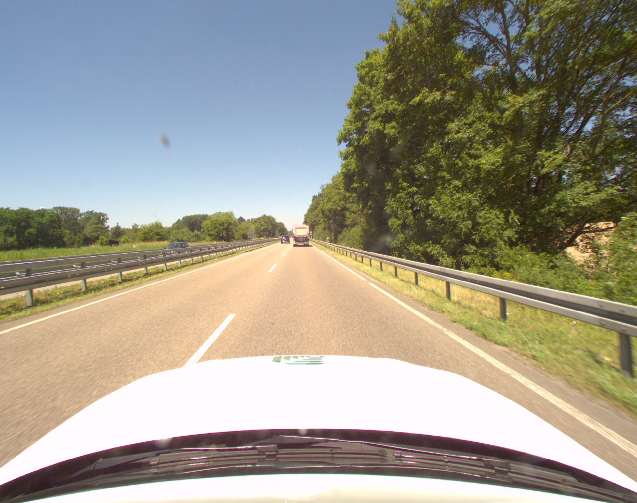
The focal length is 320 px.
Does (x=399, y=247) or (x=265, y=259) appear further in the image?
(x=265, y=259)

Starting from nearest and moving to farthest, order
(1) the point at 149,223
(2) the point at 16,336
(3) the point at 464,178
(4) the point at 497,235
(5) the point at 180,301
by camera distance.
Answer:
(2) the point at 16,336
(5) the point at 180,301
(4) the point at 497,235
(3) the point at 464,178
(1) the point at 149,223

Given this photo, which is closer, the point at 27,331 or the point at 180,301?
the point at 27,331

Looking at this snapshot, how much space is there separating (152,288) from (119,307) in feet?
9.00

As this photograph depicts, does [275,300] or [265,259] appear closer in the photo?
[275,300]

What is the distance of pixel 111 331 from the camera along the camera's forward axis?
17.0 ft

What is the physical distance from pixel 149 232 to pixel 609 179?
207 feet

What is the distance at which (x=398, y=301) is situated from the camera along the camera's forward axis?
25.3 ft

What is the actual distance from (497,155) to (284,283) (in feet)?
26.8

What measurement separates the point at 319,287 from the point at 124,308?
17.1 ft

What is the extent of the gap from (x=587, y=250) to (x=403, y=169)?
929 cm

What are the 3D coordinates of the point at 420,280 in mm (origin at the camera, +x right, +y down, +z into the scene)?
(3418, 946, 11204)

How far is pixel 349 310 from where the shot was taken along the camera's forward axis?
6.75 metres

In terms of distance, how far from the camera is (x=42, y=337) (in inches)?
192

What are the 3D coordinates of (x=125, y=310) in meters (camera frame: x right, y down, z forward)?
(-4.22, 1.28, 6.75)

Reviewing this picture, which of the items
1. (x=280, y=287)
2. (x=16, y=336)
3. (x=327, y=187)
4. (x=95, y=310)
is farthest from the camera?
(x=327, y=187)

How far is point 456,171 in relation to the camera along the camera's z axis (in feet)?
44.2

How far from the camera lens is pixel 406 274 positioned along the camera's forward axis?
12527 millimetres

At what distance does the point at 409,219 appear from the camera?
18.1 metres

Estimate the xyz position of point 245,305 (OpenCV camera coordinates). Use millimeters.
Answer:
(-1680, 1203, 7204)

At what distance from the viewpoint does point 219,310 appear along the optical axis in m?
6.72

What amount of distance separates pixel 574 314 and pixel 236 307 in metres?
5.65

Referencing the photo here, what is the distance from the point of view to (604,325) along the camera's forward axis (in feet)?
12.4
